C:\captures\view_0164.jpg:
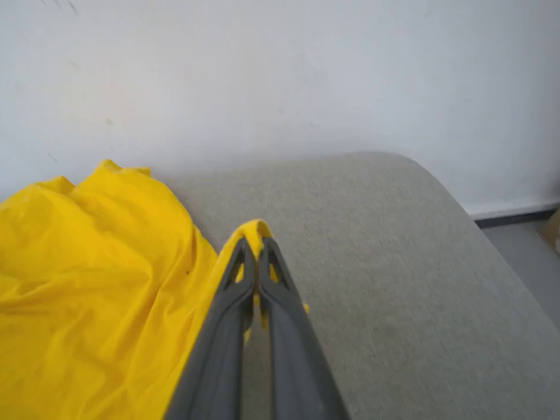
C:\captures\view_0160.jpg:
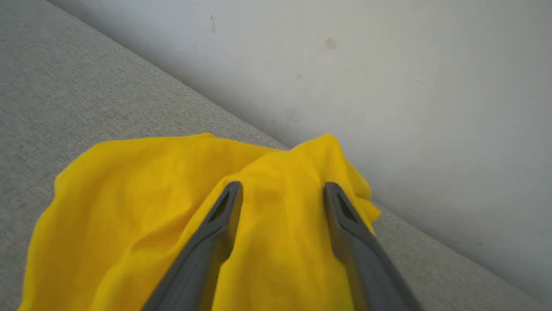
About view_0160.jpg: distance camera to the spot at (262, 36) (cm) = 21.6
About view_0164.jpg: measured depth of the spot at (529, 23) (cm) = 39.6
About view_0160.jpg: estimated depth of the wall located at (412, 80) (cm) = 17.3
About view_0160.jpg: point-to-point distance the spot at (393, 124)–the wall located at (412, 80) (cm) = 4.5
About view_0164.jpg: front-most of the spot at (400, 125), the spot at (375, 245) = spot at (375, 245)
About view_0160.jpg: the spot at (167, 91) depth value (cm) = 21.8
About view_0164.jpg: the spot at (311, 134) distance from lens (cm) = 48.3
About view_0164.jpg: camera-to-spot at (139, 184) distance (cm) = 32.9
